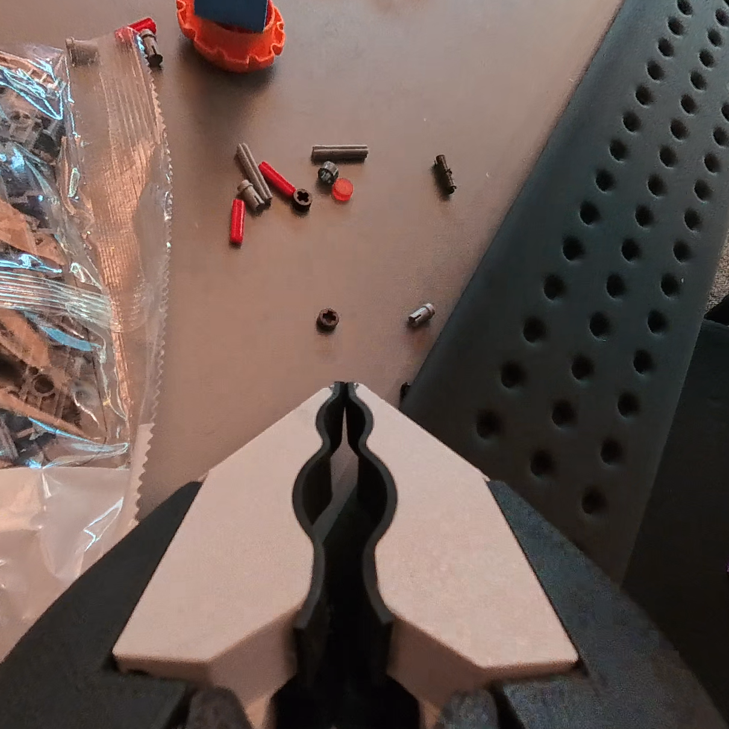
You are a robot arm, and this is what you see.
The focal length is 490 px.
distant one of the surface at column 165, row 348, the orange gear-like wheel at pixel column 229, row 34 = The orange gear-like wheel at pixel column 229, row 34
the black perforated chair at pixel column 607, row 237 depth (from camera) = 0.21 m
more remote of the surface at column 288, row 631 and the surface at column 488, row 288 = The surface at column 488, row 288
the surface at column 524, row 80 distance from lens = 0.27 m
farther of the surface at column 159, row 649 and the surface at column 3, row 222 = The surface at column 3, row 222
